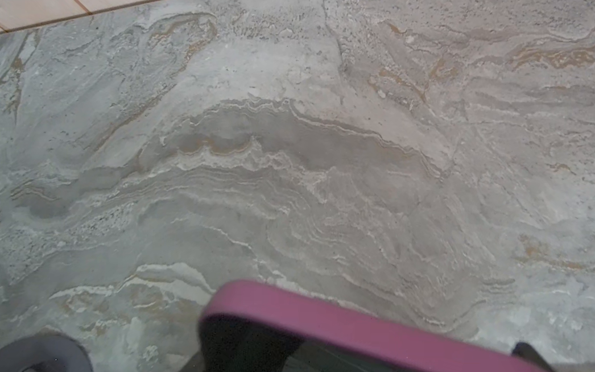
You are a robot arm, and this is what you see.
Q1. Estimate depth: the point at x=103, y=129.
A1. Roughly 29.1 cm.

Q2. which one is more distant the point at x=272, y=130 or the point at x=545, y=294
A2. The point at x=272, y=130.

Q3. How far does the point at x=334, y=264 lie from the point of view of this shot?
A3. Roughly 22.7 cm.

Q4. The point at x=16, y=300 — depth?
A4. Roughly 28.0 cm.

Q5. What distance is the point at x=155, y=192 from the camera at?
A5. Roughly 26.9 cm.

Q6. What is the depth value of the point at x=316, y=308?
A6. Roughly 7.3 cm.

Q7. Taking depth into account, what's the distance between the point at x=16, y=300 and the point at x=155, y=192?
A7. Roughly 10.3 cm.

